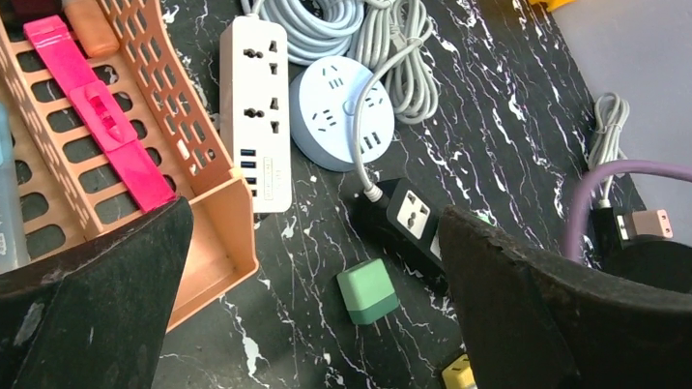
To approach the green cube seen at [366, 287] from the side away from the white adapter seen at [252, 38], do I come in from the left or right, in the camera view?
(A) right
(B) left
A
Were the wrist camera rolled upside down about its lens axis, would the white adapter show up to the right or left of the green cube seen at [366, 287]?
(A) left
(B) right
B
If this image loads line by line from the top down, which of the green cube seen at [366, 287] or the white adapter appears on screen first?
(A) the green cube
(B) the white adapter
B
